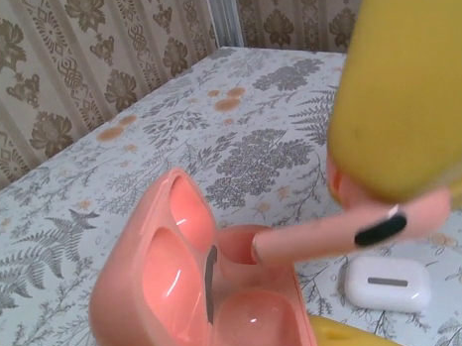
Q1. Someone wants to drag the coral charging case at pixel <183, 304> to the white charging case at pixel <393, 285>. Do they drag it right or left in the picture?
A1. Right

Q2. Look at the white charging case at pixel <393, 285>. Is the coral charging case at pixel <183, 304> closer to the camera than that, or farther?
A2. Closer

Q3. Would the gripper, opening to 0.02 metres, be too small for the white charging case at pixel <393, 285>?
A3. Yes

